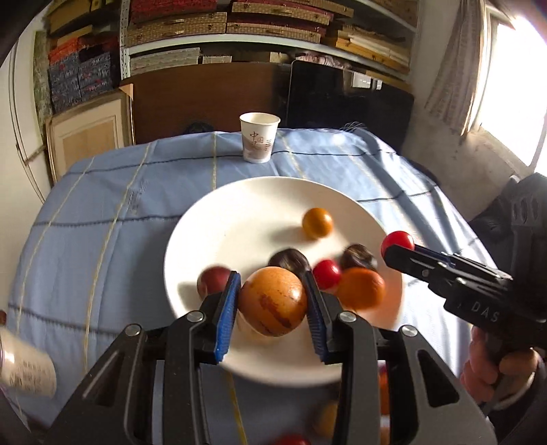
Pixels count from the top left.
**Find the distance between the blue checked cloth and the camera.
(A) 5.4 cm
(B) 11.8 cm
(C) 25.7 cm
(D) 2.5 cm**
(C) 25.7 cm

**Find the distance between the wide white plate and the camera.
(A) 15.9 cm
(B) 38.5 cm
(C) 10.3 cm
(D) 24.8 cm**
(D) 24.8 cm

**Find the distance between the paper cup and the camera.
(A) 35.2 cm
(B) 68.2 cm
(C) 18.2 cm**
(A) 35.2 cm

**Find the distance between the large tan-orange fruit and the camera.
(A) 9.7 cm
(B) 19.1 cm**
(A) 9.7 cm

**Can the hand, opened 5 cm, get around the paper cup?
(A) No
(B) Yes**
(A) No

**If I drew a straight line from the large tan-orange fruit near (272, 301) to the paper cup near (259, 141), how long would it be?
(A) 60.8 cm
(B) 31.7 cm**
(B) 31.7 cm

